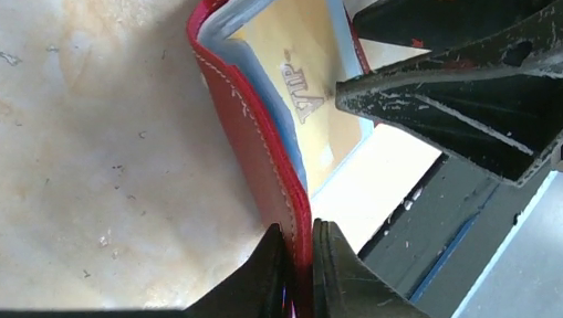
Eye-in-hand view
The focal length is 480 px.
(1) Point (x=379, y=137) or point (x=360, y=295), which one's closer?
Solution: Point (x=360, y=295).
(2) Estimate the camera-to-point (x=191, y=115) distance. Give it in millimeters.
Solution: 179 mm.
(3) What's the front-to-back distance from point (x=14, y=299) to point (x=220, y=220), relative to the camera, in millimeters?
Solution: 43 mm.
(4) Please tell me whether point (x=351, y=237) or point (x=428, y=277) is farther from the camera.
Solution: Point (x=428, y=277).
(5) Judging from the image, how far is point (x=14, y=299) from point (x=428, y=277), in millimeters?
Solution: 240 mm.
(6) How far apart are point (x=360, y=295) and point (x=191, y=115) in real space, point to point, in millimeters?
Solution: 111 mm.
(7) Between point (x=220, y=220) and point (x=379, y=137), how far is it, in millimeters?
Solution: 99 mm.
